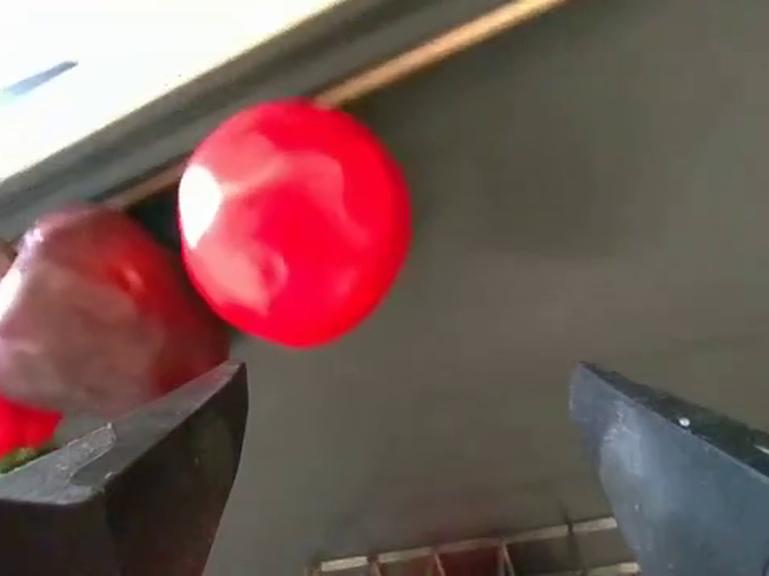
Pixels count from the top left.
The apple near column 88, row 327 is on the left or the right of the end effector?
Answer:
Left
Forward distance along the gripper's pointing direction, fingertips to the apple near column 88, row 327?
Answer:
Around 3.5 cm
